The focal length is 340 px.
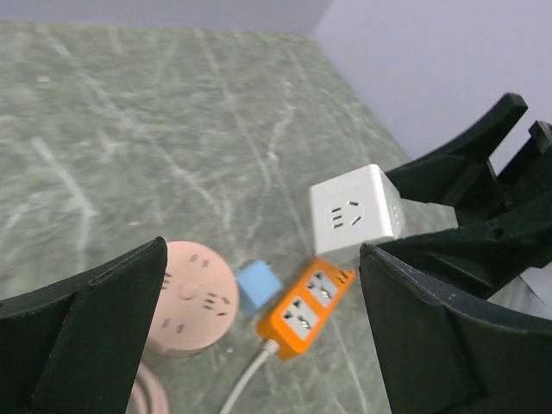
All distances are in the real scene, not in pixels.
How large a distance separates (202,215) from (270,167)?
143 mm

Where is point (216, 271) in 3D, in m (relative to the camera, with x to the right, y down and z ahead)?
(-0.057, 0.060, 0.327)

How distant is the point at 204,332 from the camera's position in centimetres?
29.1

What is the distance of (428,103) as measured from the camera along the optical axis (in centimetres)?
70.3

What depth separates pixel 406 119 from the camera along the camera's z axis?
74.1cm

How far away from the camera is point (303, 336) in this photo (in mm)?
336

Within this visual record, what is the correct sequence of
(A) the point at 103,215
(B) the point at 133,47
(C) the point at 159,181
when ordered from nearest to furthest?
(A) the point at 103,215, (C) the point at 159,181, (B) the point at 133,47

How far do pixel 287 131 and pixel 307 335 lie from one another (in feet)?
1.097

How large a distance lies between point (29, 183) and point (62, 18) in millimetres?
253

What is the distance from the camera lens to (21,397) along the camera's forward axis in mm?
69

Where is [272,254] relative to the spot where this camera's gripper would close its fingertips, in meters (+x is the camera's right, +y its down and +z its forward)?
(0.003, 0.036, 0.260)

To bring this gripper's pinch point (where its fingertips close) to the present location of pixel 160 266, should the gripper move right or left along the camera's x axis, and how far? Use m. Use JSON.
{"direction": "left", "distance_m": 0.043}

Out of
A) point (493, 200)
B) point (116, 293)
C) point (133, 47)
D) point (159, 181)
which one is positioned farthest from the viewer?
point (133, 47)

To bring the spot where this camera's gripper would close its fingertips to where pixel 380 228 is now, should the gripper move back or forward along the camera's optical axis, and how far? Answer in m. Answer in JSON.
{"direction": "forward", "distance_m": 0.079}

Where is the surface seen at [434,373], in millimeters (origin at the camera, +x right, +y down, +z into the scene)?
(38, 39, 80)

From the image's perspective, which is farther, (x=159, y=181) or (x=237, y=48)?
(x=237, y=48)

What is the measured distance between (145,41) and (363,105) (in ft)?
1.543

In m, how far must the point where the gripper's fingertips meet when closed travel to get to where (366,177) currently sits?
0.129

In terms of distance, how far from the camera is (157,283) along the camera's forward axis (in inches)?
5.51

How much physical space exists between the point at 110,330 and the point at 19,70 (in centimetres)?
39.3

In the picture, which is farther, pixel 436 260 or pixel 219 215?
pixel 219 215

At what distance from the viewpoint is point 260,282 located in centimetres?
34.8

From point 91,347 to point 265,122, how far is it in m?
0.482

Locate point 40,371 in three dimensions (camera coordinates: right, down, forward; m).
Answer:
(-0.050, 0.034, 0.071)

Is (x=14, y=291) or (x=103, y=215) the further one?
(x=103, y=215)

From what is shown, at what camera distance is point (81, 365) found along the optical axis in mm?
86

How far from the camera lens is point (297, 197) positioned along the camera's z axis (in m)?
0.484
